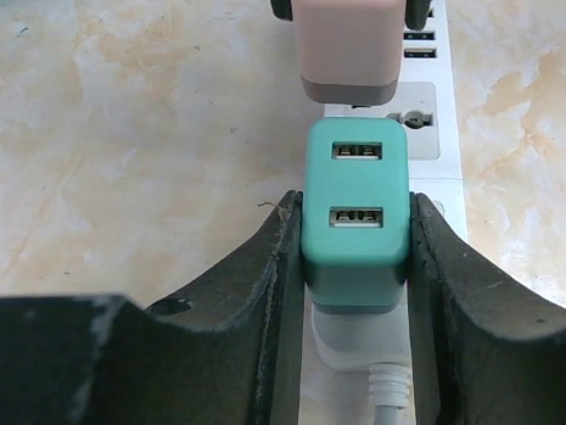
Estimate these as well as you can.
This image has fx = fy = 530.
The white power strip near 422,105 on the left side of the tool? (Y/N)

N

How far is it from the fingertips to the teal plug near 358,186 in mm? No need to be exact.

26

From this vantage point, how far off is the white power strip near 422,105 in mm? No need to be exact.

224

